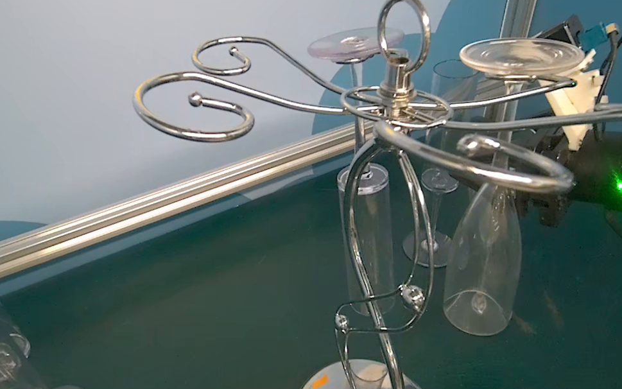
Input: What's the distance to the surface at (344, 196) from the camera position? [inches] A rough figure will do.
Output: Roughly 11 in.
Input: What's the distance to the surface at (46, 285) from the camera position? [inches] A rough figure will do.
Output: Roughly 22 in.
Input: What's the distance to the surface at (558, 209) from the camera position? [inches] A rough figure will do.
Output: Roughly 14 in.
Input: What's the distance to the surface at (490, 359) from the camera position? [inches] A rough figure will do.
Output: Roughly 19 in.
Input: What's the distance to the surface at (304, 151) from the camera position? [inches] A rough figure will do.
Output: Roughly 27 in.
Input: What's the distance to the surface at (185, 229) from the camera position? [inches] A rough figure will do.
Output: Roughly 25 in.
